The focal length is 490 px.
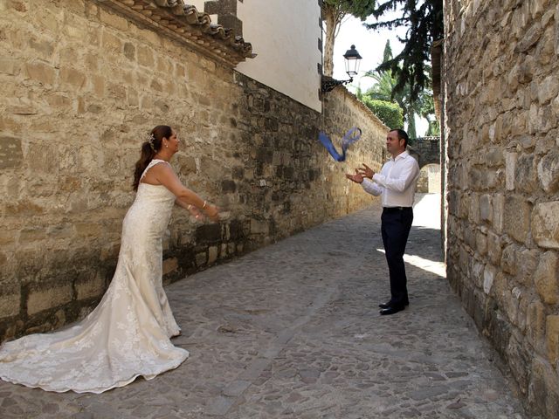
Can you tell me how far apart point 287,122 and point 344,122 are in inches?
191

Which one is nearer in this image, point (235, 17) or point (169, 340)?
point (169, 340)

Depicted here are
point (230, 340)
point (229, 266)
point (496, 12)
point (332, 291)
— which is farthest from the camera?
point (229, 266)

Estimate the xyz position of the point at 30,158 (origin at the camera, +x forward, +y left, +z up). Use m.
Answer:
(3.58, 1.82, 0.37)

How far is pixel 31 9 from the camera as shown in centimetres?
358

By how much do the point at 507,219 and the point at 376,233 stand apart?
715 cm

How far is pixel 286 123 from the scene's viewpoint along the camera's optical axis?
8914mm

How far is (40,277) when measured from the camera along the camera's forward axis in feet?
12.0

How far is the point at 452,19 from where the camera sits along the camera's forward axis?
5020mm

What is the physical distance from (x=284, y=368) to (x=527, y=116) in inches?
78.6

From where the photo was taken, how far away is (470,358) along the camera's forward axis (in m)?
3.14

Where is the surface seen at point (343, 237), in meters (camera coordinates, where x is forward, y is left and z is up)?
(9.16, -1.20, -0.53)

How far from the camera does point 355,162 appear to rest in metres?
15.5

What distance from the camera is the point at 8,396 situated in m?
2.62

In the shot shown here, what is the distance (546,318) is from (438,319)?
1.91 metres

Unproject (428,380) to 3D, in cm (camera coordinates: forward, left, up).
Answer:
(283, -86, -99)

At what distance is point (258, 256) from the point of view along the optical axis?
7.16m

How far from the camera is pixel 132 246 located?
3467 mm

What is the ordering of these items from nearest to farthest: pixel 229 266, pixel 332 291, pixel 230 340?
pixel 230 340 < pixel 332 291 < pixel 229 266

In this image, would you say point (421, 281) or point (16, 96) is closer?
point (16, 96)

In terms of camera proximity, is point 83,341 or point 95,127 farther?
point 95,127

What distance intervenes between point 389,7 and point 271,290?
929cm

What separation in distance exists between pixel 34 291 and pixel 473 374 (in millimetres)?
3052
